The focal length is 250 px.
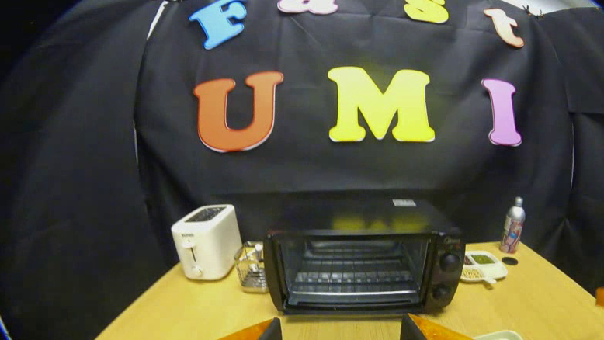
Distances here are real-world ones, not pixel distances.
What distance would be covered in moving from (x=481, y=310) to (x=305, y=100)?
0.766 metres

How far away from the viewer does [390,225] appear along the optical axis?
1.179 feet

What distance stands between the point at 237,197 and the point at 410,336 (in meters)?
0.711

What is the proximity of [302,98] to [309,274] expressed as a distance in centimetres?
57.0

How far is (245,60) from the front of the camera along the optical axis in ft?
2.516

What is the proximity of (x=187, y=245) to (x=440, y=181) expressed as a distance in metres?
0.727

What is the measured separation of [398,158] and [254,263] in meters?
0.522

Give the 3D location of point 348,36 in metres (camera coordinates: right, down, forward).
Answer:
(0.129, -0.529, 0.724)

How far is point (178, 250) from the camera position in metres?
0.494

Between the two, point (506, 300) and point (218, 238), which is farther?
point (218, 238)

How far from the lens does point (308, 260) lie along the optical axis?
0.507 metres

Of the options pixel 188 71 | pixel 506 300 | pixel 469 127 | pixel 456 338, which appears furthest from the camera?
pixel 188 71

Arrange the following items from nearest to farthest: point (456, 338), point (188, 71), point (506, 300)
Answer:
1. point (456, 338)
2. point (506, 300)
3. point (188, 71)

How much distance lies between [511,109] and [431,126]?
343 mm

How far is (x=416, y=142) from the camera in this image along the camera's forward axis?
697 millimetres

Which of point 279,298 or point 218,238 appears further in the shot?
point 218,238

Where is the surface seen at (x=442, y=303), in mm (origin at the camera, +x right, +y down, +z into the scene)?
(234, 250, 312)

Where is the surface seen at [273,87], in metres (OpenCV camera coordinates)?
(-0.098, -0.303, 0.757)

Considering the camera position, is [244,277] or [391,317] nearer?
[391,317]

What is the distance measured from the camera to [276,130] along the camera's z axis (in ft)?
2.474

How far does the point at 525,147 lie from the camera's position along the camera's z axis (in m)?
0.622

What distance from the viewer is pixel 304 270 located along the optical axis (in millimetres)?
465

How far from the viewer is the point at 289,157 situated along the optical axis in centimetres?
74.6
